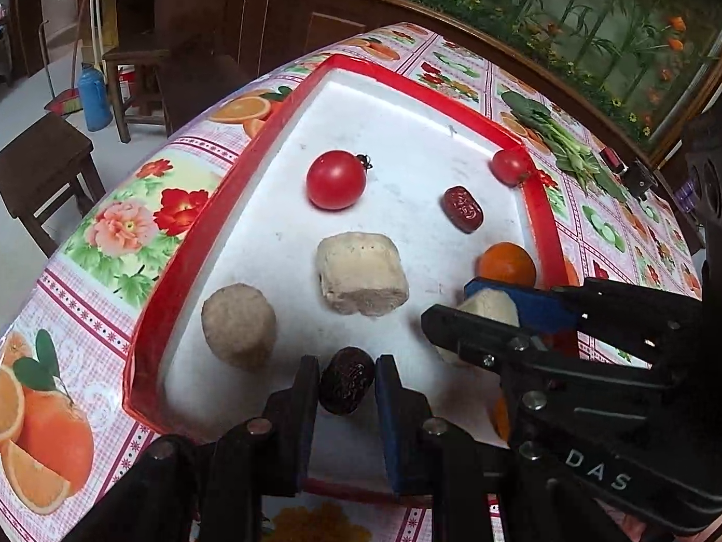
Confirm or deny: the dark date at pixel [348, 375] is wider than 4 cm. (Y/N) N
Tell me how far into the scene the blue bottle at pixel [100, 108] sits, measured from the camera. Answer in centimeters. Its depth is about 103.6 cm.
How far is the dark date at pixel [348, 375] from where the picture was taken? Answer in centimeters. Roughly 11.3 cm from the viewpoint.
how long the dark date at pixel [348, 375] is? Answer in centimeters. I'd guess 2.7 cm.
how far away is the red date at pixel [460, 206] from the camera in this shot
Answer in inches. The red date at pixel [460, 206] sits about 7.4 in away.
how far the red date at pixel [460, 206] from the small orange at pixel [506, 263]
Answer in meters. Estimated: 0.050 m.
